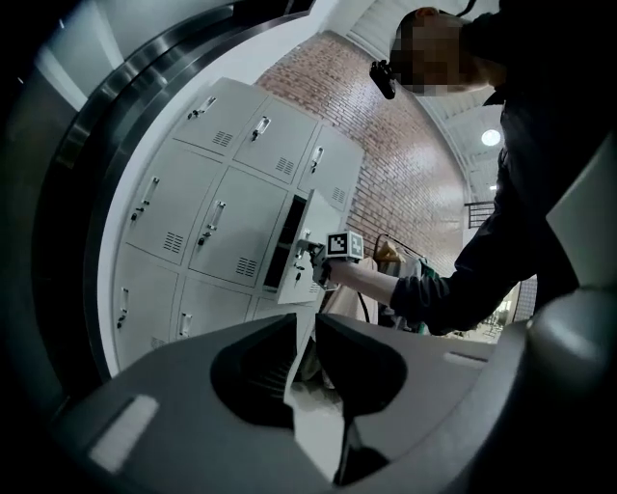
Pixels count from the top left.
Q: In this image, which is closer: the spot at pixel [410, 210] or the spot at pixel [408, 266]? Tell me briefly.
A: Going with the spot at pixel [408, 266].
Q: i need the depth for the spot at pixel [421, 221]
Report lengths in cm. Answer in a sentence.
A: The spot at pixel [421, 221] sits about 182.9 centimeters away.
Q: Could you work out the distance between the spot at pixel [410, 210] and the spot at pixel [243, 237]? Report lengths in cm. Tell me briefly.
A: Roughly 200.8 centimeters.
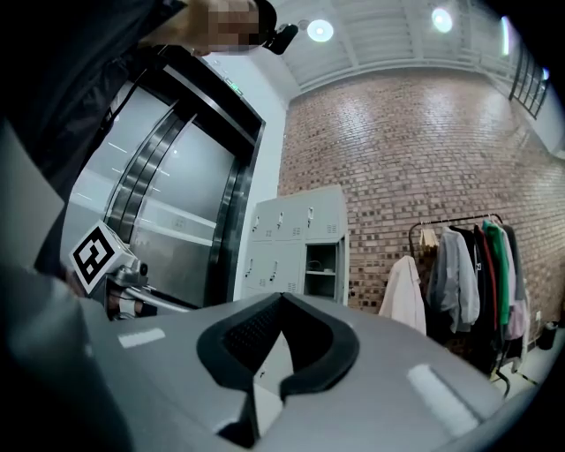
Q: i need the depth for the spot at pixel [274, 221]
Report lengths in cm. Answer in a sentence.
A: The spot at pixel [274, 221] sits about 125.9 centimeters away.
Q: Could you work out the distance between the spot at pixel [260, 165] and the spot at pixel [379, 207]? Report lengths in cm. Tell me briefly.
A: Roughly 152.0 centimeters.
